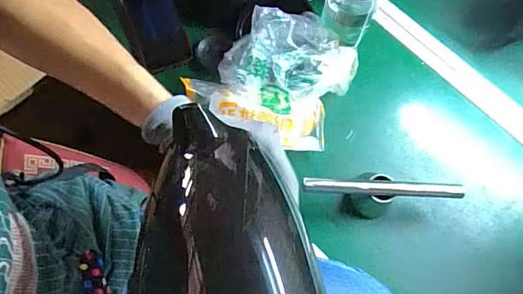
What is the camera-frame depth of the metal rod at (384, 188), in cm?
52.9
